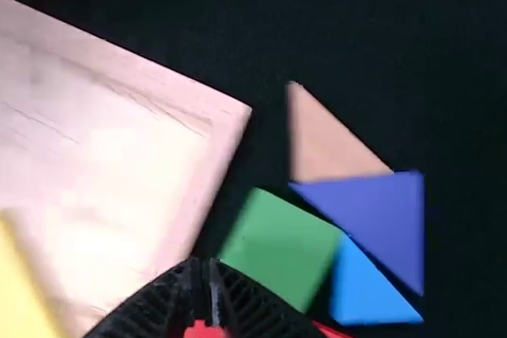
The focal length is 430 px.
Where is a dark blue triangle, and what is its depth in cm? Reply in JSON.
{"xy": [371, 216], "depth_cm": 16.3}
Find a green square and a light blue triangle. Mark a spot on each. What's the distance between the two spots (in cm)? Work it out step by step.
Green square: at (280, 248), depth ≈ 15.8 cm
Light blue triangle: at (361, 291), depth ≈ 16.5 cm
Difference in the image plane ≈ 3.6 cm
Depth difference = 16.5 - 15.8 = 0.7 cm
Straight-line distance = √(difference in the image plane² + depth difference²) = √(3.6² + 0.7²) = 3.7 cm
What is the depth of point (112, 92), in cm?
14.9
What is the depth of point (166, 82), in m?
0.146
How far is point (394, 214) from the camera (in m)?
0.164
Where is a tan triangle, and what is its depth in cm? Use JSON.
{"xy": [323, 146], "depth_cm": 15.9}
